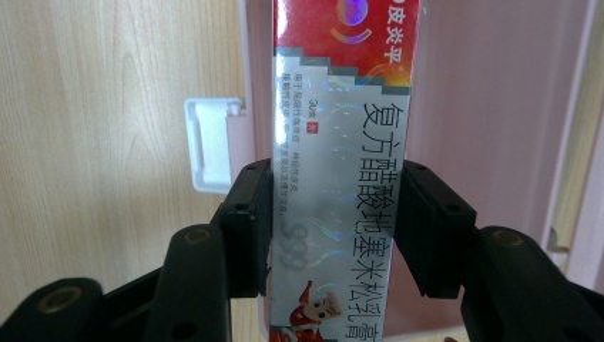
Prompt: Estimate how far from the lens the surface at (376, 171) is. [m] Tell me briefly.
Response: Approximately 0.082 m.

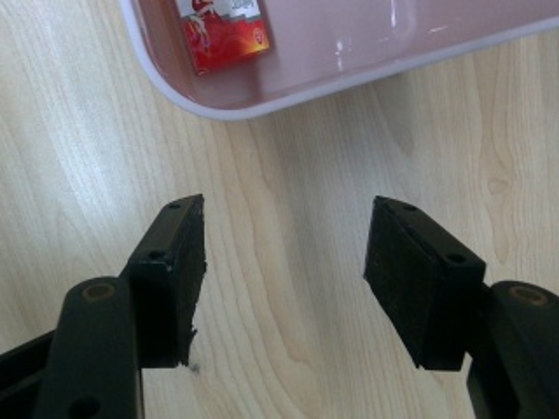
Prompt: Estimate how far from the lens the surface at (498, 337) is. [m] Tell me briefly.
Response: Approximately 0.065 m.

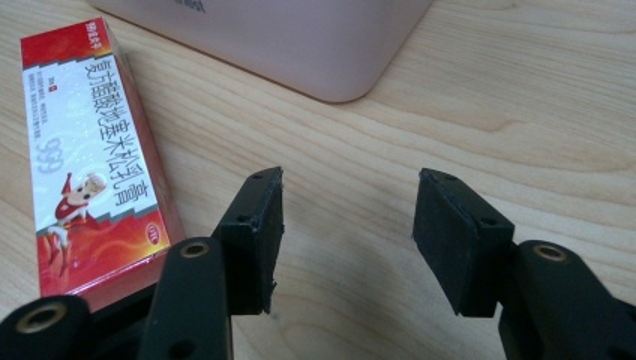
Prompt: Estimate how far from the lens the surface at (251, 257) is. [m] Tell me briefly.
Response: Approximately 0.071 m.

